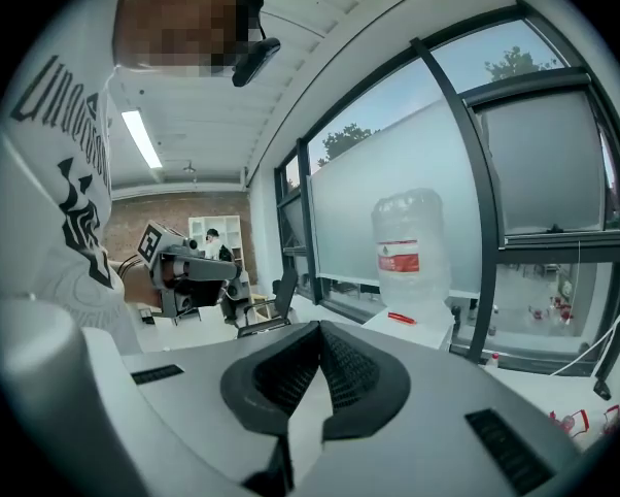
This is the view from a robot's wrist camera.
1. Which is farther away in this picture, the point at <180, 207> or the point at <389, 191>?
The point at <180, 207>
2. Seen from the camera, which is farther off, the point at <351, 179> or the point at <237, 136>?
The point at <237, 136>
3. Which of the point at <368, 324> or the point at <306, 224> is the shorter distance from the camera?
The point at <368, 324>
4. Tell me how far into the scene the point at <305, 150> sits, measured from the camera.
About 1.87 m
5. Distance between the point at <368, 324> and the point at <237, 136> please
About 2.77 m
